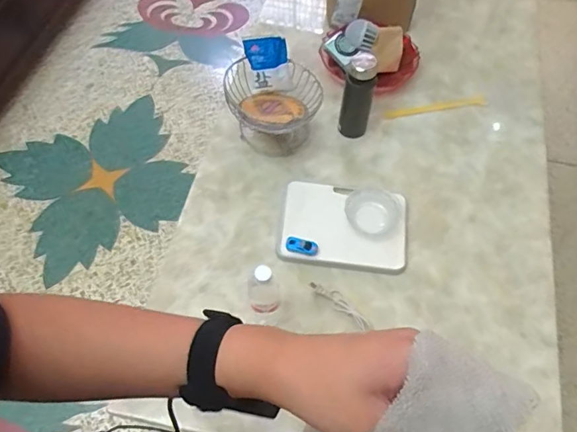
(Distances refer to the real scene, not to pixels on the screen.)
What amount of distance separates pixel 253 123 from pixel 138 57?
1.220 m

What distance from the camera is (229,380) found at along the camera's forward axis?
0.332 metres

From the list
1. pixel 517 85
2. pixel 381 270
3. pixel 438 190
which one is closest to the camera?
pixel 381 270

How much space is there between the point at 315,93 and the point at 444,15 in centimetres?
64.8

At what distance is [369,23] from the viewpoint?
1445 millimetres

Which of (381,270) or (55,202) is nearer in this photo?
(381,270)

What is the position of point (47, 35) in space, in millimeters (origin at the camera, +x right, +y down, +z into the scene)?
(-1043, -780, 2140)

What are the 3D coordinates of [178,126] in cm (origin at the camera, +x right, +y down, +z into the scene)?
(-43.7, -35.7, 194.9)

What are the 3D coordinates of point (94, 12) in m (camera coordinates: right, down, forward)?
(-0.880, -0.920, 2.247)

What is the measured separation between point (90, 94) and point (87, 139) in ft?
0.799

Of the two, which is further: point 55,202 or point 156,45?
point 156,45

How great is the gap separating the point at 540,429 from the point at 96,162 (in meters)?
1.663

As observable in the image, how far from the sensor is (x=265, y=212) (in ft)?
3.916

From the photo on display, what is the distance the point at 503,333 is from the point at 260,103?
0.811 m

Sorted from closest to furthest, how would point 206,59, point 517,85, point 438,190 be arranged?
point 438,190 → point 517,85 → point 206,59

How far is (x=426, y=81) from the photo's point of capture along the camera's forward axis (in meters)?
1.440

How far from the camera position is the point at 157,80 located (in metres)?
2.106

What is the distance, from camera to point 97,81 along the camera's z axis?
6.787 ft

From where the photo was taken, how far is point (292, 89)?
1322 mm

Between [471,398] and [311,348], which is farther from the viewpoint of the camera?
[311,348]

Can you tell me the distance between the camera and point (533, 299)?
109.9cm

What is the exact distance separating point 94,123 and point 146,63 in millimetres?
381

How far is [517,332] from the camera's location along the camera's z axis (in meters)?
1.063
